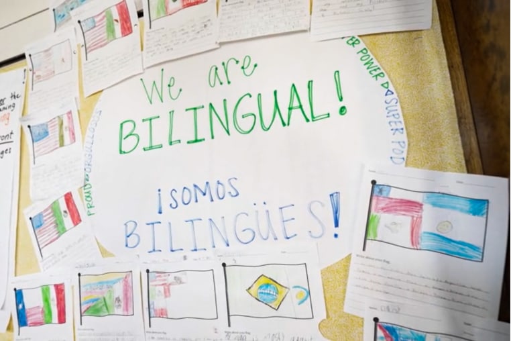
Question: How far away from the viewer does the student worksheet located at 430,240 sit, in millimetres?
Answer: 718 mm

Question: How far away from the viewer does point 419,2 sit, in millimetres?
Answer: 758 mm

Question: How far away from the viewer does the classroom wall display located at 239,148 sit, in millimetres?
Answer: 842 mm

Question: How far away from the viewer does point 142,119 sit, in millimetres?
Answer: 921 mm

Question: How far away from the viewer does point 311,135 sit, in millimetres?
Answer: 800 mm

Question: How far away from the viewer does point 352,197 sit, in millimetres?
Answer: 766 mm

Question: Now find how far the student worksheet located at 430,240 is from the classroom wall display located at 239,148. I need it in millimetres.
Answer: 331 mm

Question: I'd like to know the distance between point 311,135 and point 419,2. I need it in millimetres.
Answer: 256 mm

